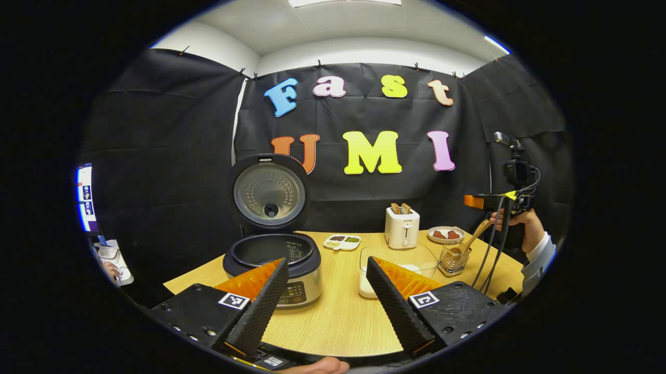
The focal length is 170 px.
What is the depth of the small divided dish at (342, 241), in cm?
74.6
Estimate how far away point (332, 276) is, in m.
0.433
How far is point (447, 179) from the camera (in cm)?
80.4
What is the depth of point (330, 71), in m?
0.903
